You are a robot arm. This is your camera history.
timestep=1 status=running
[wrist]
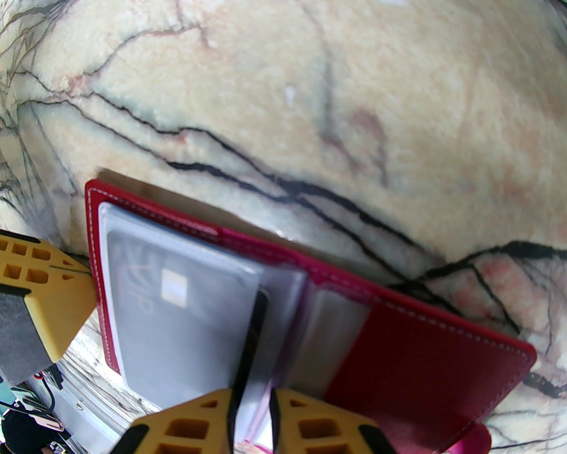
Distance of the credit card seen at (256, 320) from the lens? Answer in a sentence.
I'd estimate 3 inches.
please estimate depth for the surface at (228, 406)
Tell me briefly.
3 inches, roughly.
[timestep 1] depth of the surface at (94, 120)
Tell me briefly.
Looks like 4 inches.
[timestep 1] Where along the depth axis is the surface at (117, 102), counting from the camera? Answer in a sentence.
The camera is 3 inches from the surface at (117, 102).
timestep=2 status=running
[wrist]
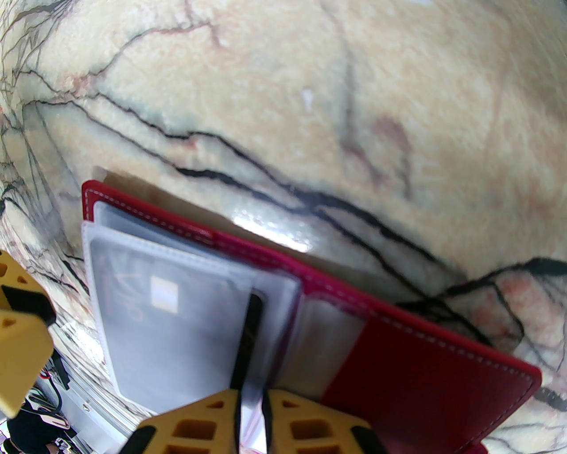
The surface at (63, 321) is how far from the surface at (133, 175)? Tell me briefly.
approx 6 inches
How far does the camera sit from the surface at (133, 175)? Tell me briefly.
Estimated at 3 inches.
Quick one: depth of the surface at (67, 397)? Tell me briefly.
Maybe 11 inches.
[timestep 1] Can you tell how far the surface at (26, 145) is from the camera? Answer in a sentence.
It's roughly 5 inches from the lens.
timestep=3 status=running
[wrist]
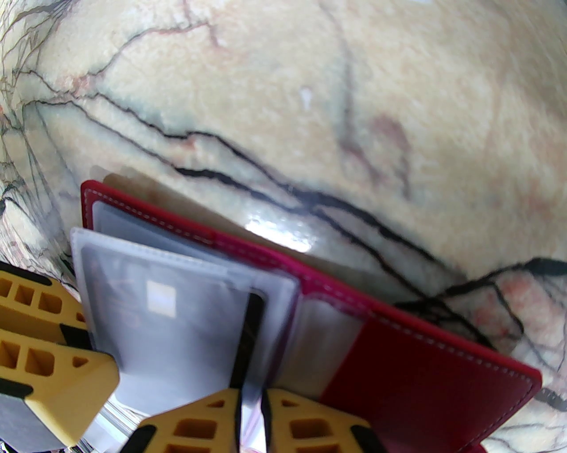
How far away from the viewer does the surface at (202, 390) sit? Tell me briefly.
4 inches or so.
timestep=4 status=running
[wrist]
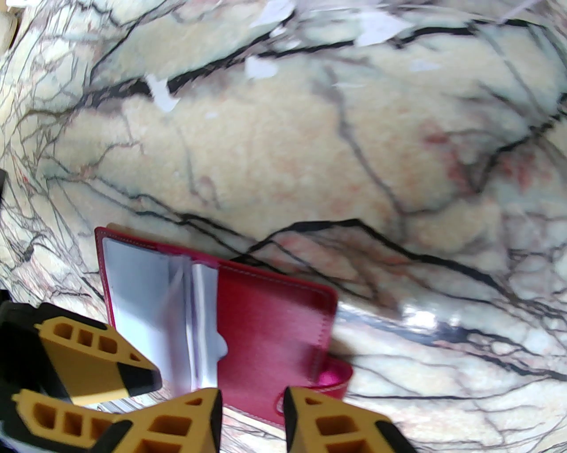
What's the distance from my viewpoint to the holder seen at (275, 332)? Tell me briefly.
Depth: 5 inches.
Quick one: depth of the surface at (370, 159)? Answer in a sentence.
Its depth is about 4 inches.
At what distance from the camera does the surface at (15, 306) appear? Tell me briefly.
Estimated at 4 inches.
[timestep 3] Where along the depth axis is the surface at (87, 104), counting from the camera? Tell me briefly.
Estimated at 3 inches.
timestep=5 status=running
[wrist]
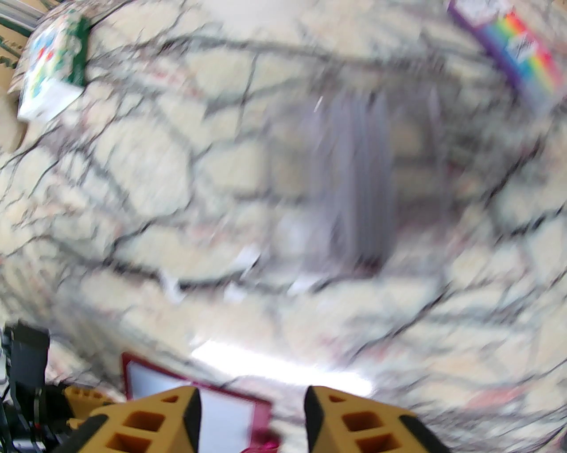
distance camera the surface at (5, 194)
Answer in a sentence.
That's 14 inches.
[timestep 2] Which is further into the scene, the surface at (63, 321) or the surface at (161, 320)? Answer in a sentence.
The farther one is the surface at (63, 321).
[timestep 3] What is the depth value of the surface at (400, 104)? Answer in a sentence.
I'd estimate 2 inches.
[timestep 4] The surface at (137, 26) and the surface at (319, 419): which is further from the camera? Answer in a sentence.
The surface at (137, 26) sits farther back.
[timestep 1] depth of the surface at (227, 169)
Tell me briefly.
3 inches or so.
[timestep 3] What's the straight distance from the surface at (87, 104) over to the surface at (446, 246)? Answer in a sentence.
They're about 5 inches apart.
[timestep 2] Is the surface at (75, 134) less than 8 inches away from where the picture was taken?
yes
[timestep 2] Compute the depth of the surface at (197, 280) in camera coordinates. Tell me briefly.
Maybe 3 inches.
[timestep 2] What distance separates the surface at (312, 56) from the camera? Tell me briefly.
2 inches, roughly.
